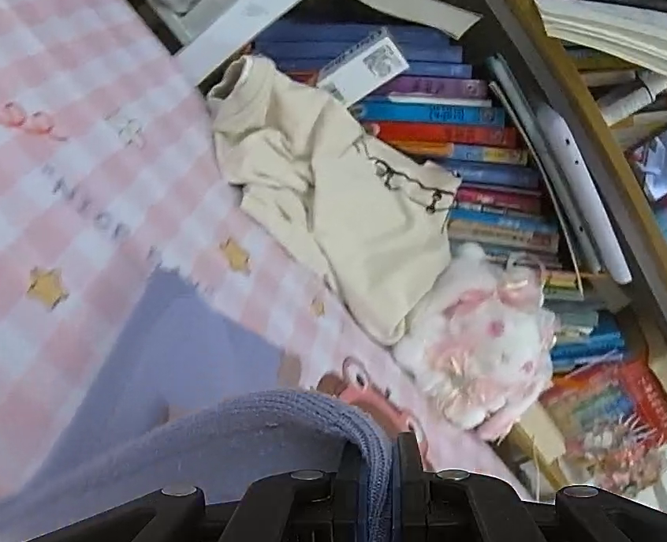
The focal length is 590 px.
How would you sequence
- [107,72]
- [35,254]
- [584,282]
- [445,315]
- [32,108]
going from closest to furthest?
[35,254]
[32,108]
[107,72]
[445,315]
[584,282]

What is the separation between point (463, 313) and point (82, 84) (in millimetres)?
428

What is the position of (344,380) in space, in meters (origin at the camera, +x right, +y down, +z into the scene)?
(0.010, 0.097, 0.516)

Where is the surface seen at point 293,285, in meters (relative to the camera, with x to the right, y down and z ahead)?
(-0.036, 0.013, 0.535)

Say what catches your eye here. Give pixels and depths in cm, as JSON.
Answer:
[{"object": "sweater", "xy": [197, 361], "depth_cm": 34.8}, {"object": "bookshelf", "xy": [661, 115], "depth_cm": 59.1}, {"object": "cream garment", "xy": [331, 180], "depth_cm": 57.5}, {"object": "plush toy", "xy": [479, 344], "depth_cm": 60.2}]

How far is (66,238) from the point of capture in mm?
329

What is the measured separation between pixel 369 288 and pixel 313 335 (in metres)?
0.100

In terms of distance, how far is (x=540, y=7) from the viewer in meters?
0.477

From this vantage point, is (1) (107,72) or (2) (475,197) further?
(2) (475,197)

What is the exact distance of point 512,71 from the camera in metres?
0.581

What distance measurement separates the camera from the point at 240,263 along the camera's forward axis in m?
0.477

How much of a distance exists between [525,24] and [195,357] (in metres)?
0.439

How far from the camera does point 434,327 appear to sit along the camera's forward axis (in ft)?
2.011

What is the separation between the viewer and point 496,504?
0.289 ft

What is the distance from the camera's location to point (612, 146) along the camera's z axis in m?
0.554

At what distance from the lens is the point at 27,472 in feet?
0.756

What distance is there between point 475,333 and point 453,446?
0.141 metres

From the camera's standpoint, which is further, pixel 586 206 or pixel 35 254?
pixel 586 206
